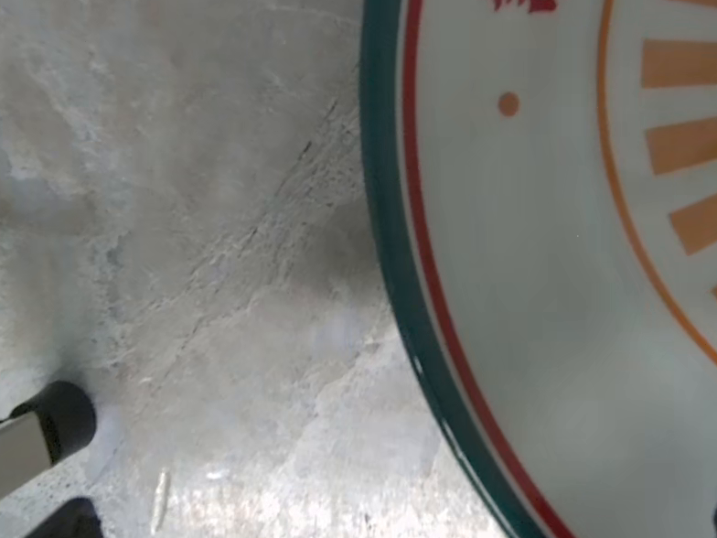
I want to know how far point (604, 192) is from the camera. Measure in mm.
about 106 millimetres
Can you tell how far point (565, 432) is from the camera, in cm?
about 10.8 centimetres
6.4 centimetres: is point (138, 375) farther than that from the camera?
yep
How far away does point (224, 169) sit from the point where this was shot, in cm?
about 13.0 centimetres
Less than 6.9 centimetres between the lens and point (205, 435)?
nope
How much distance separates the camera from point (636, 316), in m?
about 0.108 metres
